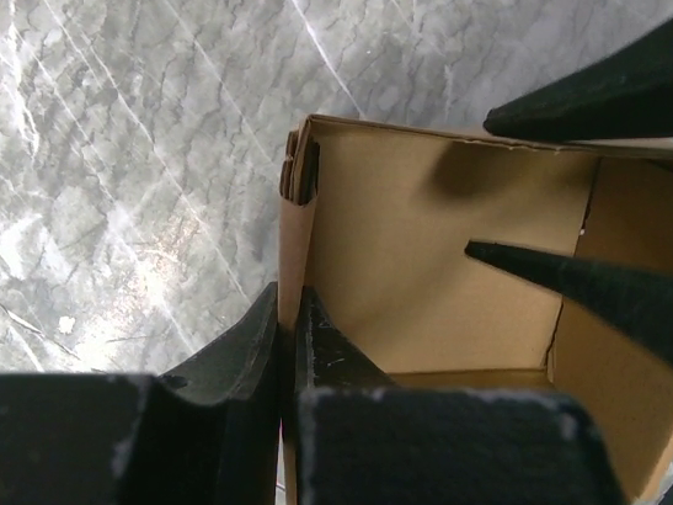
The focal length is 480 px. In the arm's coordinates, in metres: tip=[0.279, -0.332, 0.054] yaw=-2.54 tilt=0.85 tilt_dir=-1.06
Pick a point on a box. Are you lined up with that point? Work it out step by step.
Box: at (406, 195)
Where the gripper would land if it went straight down: (288, 279)
Gap right in the picture ≈ 0.041 m
Gap up in the picture ≈ 0.034 m
Picture right, in the arm's axes = (cos(yaw), sin(yaw)) = (cos(-2.54), sin(-2.54)) = (-0.824, -0.566)
Picture up, in the arm's axes = (-sin(yaw), cos(yaw)) = (0.566, -0.824)
Move = gap right × picture right + gap up × picture up = 0.041 × (-0.824, -0.566) + 0.034 × (0.566, -0.824) = (-0.015, -0.051) m
Goal = tip + move = (0.279, -0.332) + (-0.015, -0.051) = (0.264, -0.383) m
Distance to move = √((-0.015)² + (-0.051)²) = 0.053 m
Lined up (within 0.02 m)? 0.053 ≥ 0.02, so no
